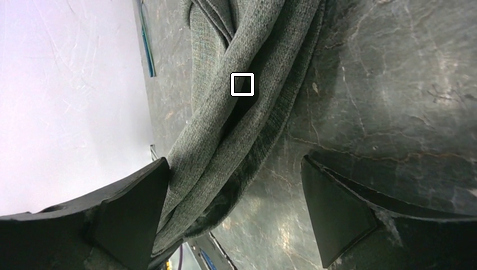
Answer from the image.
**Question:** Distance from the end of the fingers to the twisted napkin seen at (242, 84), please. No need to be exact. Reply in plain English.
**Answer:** The twisted napkin seen at (242, 84) sits 5 centimeters from the gripper's fingertips.

